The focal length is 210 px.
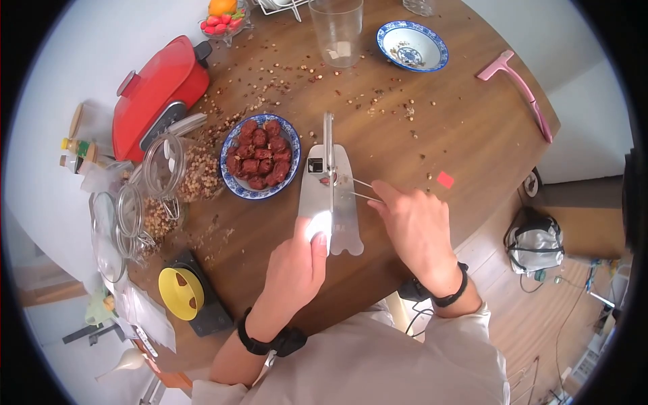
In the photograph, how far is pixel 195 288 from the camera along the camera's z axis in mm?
314

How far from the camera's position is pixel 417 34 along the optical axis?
306 millimetres

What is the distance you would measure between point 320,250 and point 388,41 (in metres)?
0.429

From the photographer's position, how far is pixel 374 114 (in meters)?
0.340

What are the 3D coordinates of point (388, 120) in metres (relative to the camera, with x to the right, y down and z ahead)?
(0.117, -0.146, 0.336)

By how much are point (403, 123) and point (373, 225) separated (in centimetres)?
18.9

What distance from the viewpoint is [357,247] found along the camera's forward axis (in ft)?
1.115

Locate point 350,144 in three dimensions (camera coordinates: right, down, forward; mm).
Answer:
(48, -99, 347)

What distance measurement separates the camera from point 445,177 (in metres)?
0.323

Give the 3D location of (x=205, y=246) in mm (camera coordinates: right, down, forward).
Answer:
(-247, 93, 379)

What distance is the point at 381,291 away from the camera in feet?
1.116

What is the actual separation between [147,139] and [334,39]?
463 mm

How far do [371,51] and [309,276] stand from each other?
42.6 centimetres

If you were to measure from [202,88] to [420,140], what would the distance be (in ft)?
1.534

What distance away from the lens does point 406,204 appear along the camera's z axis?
8.36 inches

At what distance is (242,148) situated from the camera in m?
0.307

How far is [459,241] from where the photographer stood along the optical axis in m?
0.320
